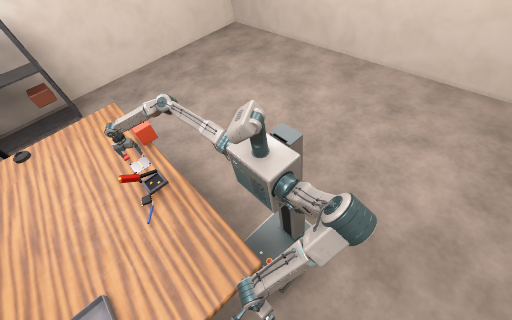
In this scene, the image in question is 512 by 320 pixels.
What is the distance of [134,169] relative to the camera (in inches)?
68.90

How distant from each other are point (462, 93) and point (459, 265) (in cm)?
228.7

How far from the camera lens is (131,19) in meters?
4.274

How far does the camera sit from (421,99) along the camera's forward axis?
305.5cm

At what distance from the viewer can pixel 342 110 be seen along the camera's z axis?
10.259ft

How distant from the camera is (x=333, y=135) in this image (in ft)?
9.395

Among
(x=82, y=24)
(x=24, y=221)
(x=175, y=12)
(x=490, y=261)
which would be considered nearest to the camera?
(x=24, y=221)

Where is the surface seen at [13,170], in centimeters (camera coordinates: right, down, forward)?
(-195.8, 8.5, 194.1)

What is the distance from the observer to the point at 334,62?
3901mm

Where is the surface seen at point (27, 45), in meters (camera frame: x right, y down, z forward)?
(-3.392, -1.700, 3.569)

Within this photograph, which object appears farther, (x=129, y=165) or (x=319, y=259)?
(x=129, y=165)

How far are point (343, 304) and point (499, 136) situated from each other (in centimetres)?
244.2

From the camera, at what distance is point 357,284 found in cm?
183.2

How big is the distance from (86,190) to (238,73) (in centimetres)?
307.2

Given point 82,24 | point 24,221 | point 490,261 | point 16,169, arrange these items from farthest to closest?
point 82,24
point 16,169
point 490,261
point 24,221

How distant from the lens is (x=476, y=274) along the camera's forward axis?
1.768 m

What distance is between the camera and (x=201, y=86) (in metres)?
3.991

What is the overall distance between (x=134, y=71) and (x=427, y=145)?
4.968m

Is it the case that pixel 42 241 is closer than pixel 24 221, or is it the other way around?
pixel 42 241

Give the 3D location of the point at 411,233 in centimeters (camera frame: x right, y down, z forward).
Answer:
(130.5, 61.7, 201.8)

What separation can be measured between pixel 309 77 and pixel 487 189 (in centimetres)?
252.6

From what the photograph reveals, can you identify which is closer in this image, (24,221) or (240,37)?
(24,221)

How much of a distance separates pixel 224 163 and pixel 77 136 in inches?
55.66
